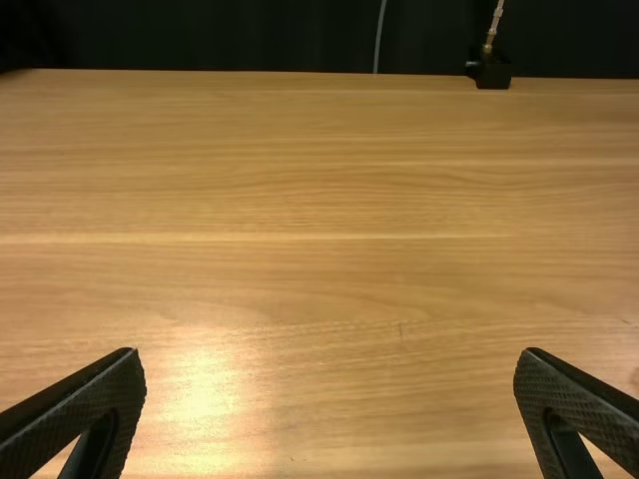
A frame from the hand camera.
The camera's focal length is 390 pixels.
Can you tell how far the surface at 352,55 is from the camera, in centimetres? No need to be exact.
58 centimetres
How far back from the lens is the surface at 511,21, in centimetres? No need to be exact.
56 centimetres
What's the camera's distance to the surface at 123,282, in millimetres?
269 millimetres
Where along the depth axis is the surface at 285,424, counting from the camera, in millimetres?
203 millimetres
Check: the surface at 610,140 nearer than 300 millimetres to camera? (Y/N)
N
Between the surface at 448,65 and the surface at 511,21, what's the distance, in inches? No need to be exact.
4 inches
